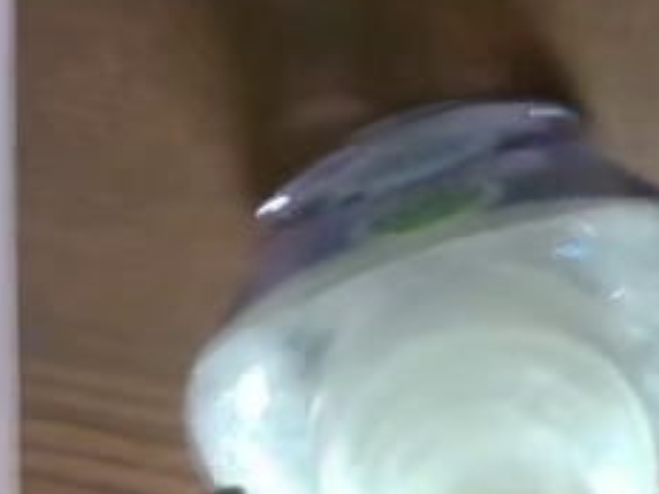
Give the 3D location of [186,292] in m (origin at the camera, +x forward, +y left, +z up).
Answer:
(0.244, 0.035, -0.011)

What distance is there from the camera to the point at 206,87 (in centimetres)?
22.5

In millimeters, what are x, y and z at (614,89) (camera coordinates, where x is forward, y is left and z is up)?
(213, -68, 37)

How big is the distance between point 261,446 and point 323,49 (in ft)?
0.354

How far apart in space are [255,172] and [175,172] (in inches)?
0.77

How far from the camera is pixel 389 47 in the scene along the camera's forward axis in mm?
217

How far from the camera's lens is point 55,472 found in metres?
0.266

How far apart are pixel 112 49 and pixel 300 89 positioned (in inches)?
1.76

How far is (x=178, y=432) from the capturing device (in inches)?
10.16

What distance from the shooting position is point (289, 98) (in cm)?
22.4

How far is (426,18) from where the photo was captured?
0.699 ft

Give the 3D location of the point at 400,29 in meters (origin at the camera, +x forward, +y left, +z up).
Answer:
(0.215, -0.017, 0.051)

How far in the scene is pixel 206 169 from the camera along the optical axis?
0.232m

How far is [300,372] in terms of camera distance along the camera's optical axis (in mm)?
139

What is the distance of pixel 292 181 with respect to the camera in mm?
229
